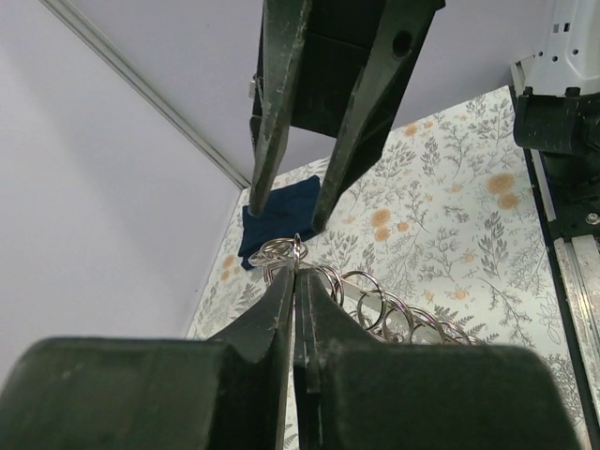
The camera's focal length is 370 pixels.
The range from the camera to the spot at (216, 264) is 91.6 cm.
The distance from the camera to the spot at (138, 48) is 82.1 cm.
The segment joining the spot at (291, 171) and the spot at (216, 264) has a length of 31.1 cm.
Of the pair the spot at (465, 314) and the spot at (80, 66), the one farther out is the spot at (80, 66).
